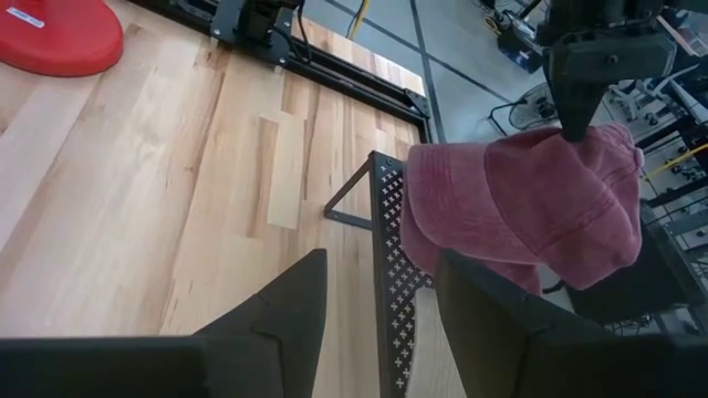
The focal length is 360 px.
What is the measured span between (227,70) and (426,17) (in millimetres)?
3353

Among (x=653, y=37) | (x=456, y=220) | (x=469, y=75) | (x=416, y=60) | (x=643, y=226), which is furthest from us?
(x=469, y=75)

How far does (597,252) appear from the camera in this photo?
1.017ft

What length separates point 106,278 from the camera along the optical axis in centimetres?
34.4

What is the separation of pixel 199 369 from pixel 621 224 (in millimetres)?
359

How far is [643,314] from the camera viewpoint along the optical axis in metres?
1.894

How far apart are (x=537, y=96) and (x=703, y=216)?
4.237 feet

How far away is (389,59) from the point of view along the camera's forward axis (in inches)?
104.64

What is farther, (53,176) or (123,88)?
(123,88)

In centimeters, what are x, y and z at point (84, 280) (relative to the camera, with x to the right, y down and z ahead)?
(-25.0, 7.4, 33.4)

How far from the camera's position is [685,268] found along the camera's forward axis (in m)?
1.829

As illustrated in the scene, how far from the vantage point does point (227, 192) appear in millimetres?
455

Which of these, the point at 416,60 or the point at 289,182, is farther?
the point at 416,60

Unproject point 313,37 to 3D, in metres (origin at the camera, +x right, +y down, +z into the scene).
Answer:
(-0.073, -0.329, 0.713)

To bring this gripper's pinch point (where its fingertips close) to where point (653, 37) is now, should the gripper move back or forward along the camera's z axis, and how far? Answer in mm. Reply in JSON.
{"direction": "forward", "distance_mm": 80}

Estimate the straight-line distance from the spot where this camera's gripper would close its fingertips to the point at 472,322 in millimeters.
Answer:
34

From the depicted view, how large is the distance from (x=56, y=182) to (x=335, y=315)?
33.5 centimetres

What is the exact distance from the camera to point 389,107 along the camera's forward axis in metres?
0.719

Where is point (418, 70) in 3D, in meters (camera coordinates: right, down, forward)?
(0.533, -1.030, 2.794)

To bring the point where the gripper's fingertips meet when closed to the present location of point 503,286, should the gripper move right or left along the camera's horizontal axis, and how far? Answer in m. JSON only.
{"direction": "right", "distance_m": 0.023}

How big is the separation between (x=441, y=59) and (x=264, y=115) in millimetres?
2935

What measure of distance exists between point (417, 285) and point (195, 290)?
233 mm

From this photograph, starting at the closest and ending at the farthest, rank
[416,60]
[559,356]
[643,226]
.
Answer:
1. [559,356]
2. [643,226]
3. [416,60]

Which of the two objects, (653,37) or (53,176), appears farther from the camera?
(53,176)

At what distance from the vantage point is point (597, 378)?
0.047 m

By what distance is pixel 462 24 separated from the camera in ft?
12.408

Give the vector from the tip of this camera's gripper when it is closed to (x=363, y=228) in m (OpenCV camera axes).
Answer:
(0.009, 0.021, 0.434)
